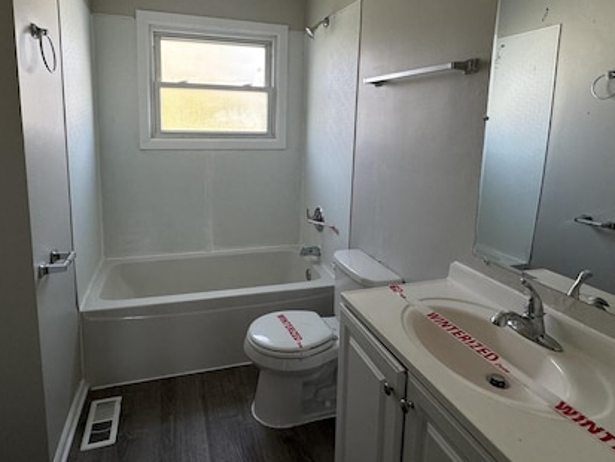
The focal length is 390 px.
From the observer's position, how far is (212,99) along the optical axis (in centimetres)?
290

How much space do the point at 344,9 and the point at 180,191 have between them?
1.73 meters

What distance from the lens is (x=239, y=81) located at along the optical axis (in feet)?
9.62

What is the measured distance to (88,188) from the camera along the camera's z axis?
2.37 meters

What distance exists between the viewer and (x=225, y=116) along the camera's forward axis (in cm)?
297

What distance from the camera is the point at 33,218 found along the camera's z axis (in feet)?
4.57

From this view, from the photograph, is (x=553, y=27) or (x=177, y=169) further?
(x=177, y=169)

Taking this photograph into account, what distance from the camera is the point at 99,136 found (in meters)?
2.61

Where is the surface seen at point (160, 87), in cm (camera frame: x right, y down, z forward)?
(-110, -107, 273)

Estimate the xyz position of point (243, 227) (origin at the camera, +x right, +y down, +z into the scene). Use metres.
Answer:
(-0.53, -0.05, 3.20)

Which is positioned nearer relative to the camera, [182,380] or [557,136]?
[557,136]

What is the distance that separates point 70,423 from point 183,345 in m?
0.64

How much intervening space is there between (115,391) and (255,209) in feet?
5.13

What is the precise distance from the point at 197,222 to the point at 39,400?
1.67m

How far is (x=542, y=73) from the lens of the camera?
4.02ft

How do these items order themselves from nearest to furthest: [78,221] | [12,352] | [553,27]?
[553,27] < [12,352] < [78,221]

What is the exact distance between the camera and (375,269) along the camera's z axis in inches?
81.1

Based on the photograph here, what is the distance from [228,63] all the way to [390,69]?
1.49m

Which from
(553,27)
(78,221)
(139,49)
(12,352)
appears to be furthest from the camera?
(139,49)

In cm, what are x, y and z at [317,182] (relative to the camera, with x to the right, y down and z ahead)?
(7, -38, 294)

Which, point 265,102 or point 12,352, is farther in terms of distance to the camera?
point 265,102

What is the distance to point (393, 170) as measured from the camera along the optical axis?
1.96 m

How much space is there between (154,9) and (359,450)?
2.79m
